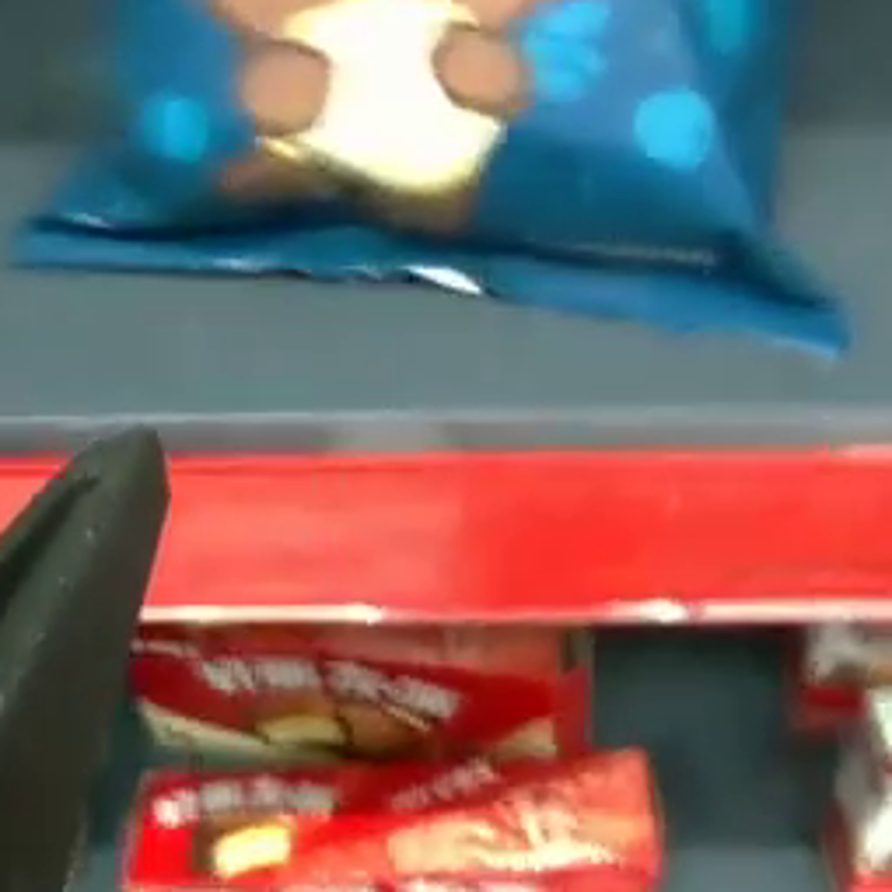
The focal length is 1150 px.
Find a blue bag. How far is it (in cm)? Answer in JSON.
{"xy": [452, 64], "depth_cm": 24.8}
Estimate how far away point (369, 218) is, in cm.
27.7
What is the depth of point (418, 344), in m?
0.276
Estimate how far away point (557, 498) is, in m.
0.258
